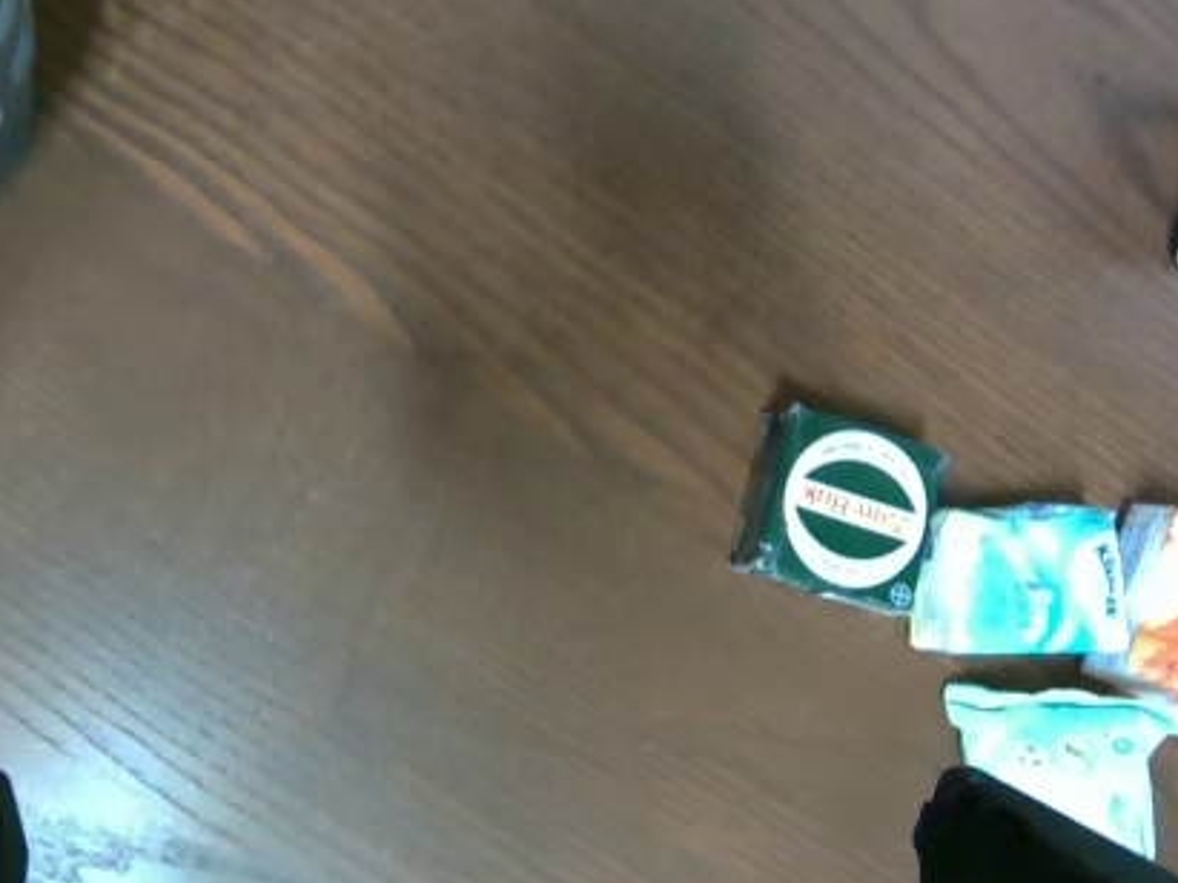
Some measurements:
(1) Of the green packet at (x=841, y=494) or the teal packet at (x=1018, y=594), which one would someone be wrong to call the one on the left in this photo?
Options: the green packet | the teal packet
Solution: the teal packet
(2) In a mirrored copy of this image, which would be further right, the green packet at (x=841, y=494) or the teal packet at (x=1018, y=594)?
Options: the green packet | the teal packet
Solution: the green packet
